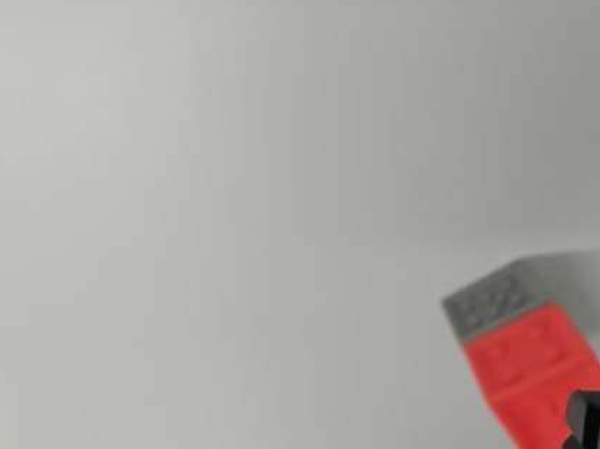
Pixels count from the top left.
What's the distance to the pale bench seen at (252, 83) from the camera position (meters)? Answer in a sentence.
The distance from the camera to the pale bench seen at (252, 83) is 0.402 metres.
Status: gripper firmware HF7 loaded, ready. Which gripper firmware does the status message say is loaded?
The status message says firmware HF7 is loaded.
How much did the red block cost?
I can't tell its price from a photo.
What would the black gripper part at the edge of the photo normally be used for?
It would normally be used for gripping and picking things up.
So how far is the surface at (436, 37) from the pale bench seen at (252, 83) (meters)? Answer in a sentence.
The straight-line distance between the surface at (436, 37) and the pale bench seen at (252, 83) is 0.103 metres.
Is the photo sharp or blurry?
The photo is somewhat blurry, with soft edges and little fine detail.
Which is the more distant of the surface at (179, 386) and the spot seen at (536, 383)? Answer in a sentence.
Given the surface at (179, 386) and the spot seen at (536, 383), the farther one from the lens is the surface at (179, 386).
